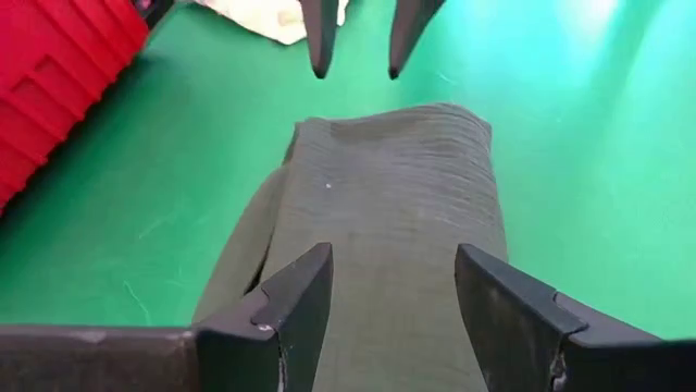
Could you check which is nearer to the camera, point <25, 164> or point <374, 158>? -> point <374, 158>
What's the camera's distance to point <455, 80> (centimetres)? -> about 34.4 cm
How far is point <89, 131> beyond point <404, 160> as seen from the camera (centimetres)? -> about 14.1 cm
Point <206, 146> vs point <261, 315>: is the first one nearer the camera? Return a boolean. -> false
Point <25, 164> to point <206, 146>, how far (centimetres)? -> about 17.3 cm
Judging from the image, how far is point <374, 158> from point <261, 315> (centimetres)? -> about 22.4 cm
